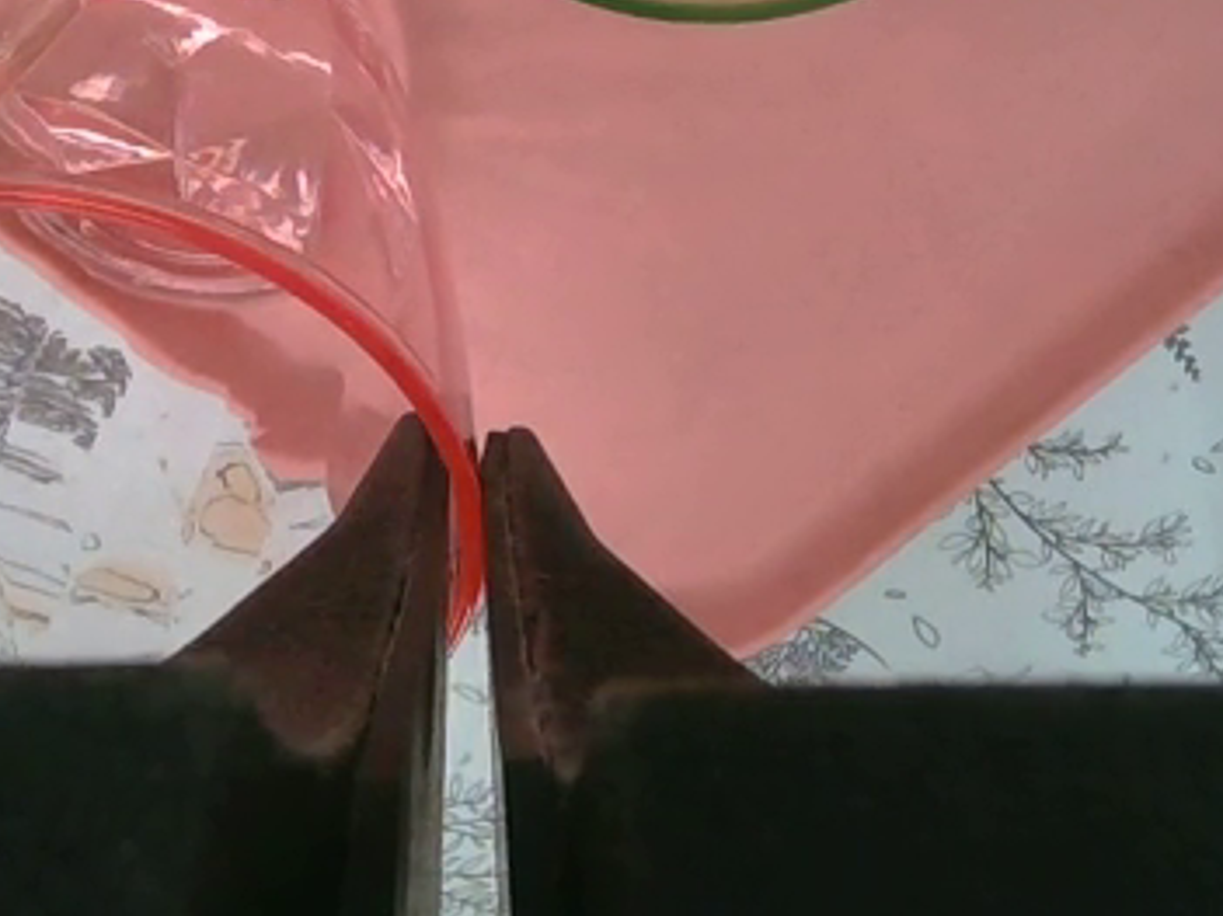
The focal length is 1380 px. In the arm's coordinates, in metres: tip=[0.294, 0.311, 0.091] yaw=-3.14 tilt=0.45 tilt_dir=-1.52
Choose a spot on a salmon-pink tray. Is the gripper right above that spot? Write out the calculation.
Salmon-pink tray: pixel (785, 273)
Spot straight below the gripper: (489, 200)
Error right in the picture ≈ 0.049 m
Error up in the picture ≈ -0.013 m
Picture right, in the arm's axes = (cos(yaw), sin(yaw)) = (cos(-3.14), sin(-3.14)) = (-1.000, -0.002)
Picture up, in the arm's axes = (-sin(yaw), cos(yaw)) = (0.002, -1.000)
Move = error right × picture right + error up × picture up = 0.049 × (-1.000, -0.002) + (-0.013) × (0.002, -1.000) = (-0.049, 0.013) m
New position = tip + move = (0.294, 0.311) + (-0.049, 0.013) = (0.245, 0.324) m
Length of the move = √((-0.049)² + 0.013²) = 0.051 m
Lined up (within 0.02 m)? 0.051 ≥ 0.02, so no
